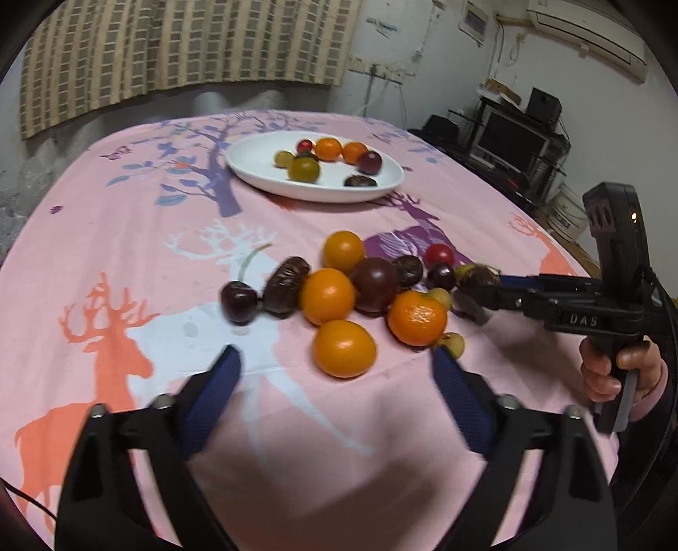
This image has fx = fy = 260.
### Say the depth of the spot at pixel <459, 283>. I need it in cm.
Around 21.3cm

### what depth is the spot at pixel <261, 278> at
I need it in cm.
Around 20.1cm

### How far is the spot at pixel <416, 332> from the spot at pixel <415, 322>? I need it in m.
Around 0.007m

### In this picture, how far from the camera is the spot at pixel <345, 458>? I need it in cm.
Around 11.7cm

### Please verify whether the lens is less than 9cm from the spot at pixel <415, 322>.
No

